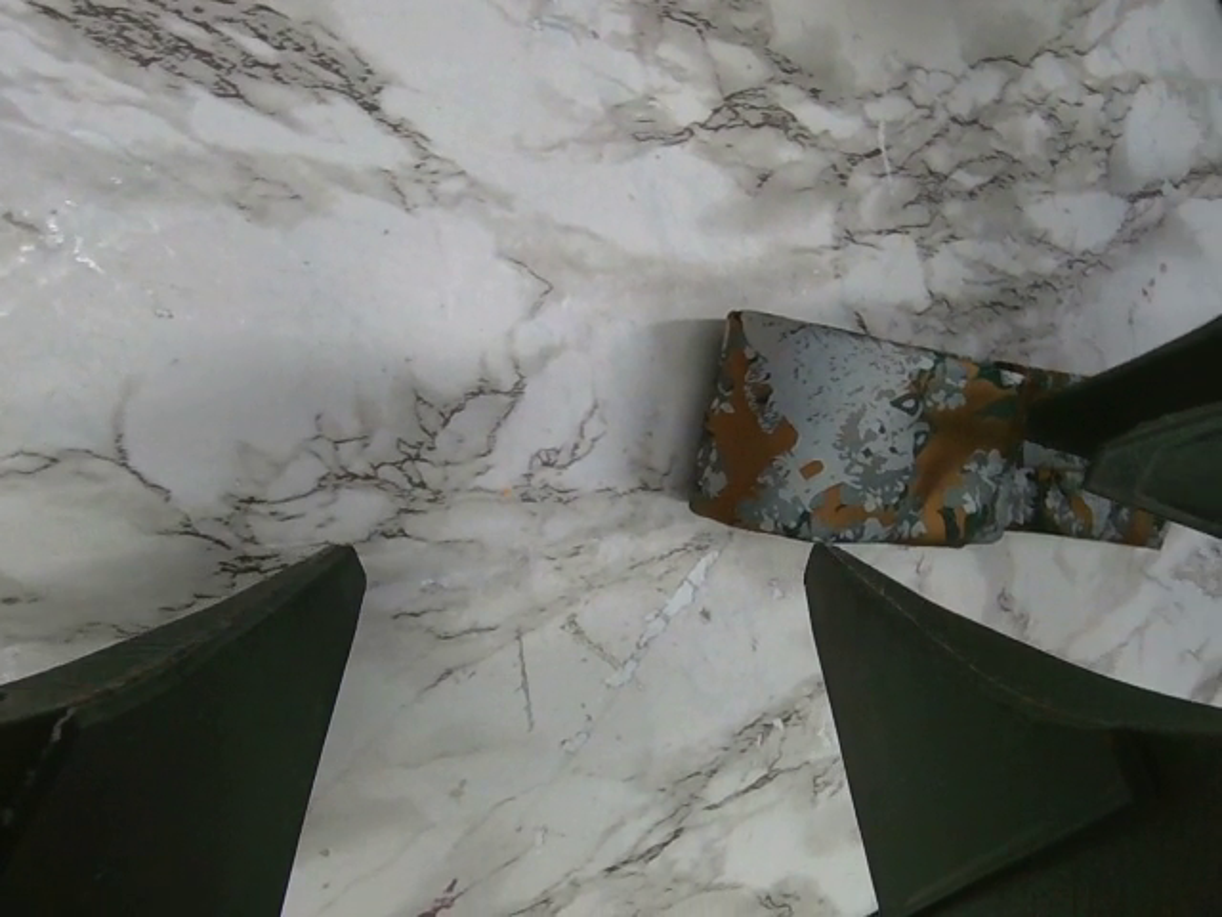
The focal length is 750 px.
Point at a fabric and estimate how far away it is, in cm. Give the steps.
Pixel: (842, 434)
Endpoints: (920, 544), (957, 358)
Size in pixels = √((957 - 920)² + (544 - 358)²) = 190 px
Actual size ≈ 5.6 cm
Distance from the camera = focal length · actual size / size in pixels = 750 · 5.6 / 190 = 22.1 cm
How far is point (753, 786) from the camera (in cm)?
26.8
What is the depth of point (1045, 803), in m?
0.07
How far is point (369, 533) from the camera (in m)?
0.19
